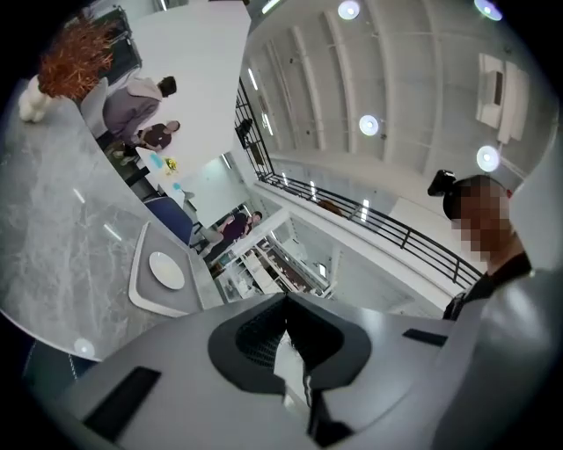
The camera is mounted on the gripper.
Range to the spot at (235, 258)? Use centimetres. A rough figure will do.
That's 288 cm.
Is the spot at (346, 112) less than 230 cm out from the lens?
no
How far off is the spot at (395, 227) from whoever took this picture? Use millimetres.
2332 mm.
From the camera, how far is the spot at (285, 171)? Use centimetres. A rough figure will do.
I'd say 706 cm.
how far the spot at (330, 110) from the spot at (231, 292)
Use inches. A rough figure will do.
My estimate is 254 in.
